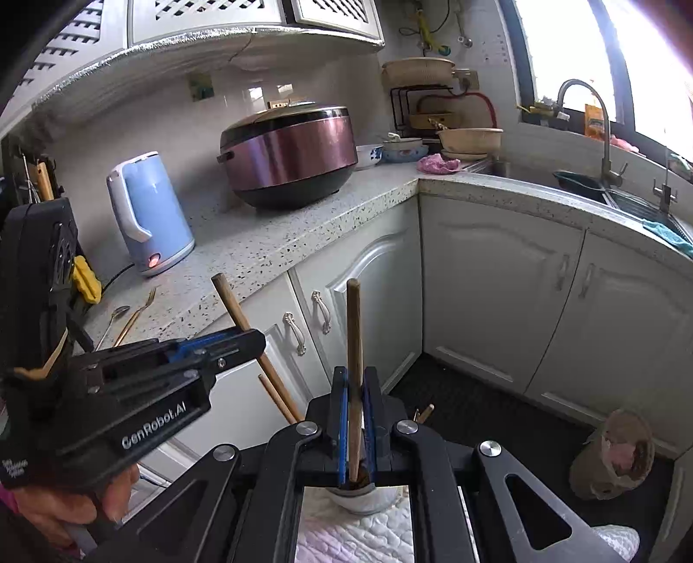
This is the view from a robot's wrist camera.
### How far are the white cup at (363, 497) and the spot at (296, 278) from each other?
~14.2 inches

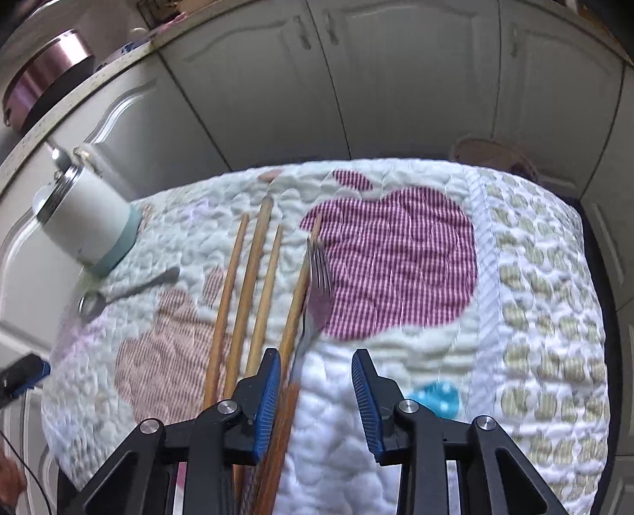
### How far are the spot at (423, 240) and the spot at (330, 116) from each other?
~26.8 inches

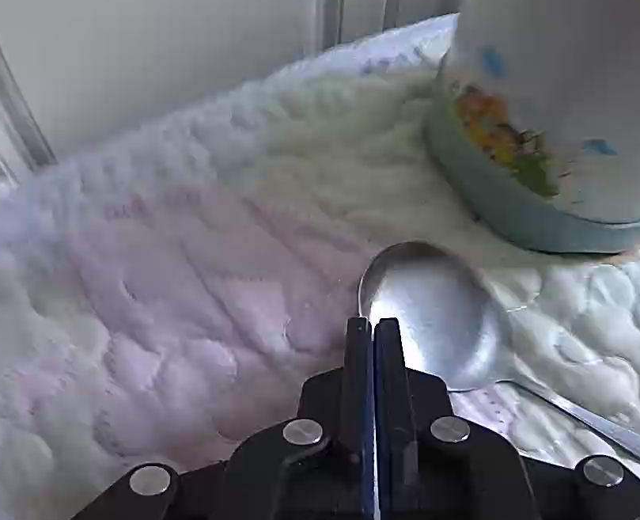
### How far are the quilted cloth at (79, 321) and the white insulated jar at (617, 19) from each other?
~6.6 inches

